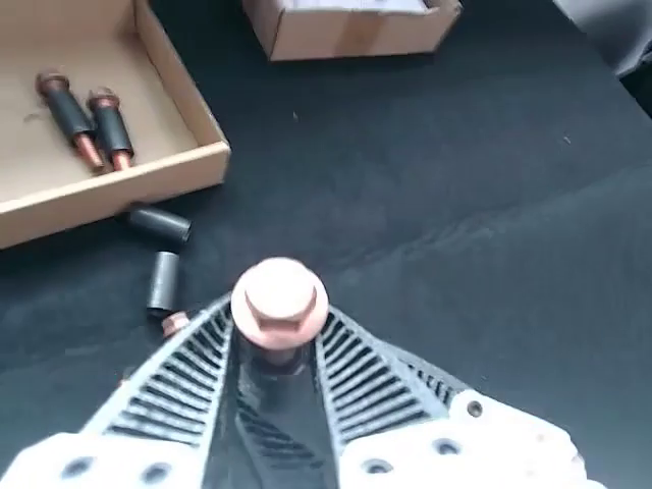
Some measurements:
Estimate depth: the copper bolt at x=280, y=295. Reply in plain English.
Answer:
The depth is 4.5 in.
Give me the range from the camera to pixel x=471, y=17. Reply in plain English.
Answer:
22.0 in or so.
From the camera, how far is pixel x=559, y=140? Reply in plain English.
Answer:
The depth is 20.9 in.
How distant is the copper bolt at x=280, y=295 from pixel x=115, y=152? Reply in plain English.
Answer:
Around 8.2 in.
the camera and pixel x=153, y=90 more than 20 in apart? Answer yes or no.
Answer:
No
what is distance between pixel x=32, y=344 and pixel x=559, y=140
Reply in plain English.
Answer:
Just about 21.3 in.
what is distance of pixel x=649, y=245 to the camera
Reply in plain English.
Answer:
I'd estimate 20.4 in.
